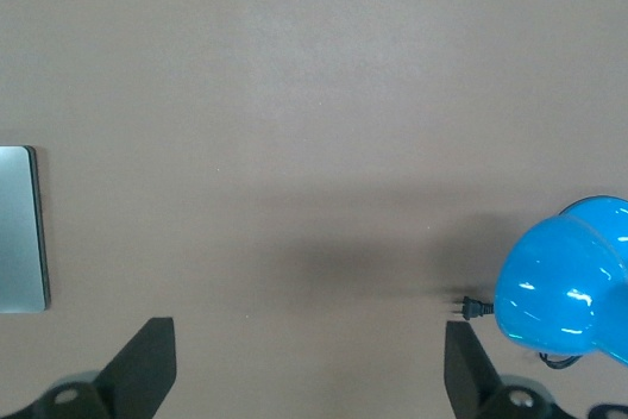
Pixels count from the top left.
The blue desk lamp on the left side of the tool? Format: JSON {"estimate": false}
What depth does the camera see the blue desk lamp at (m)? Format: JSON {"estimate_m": 0.334}
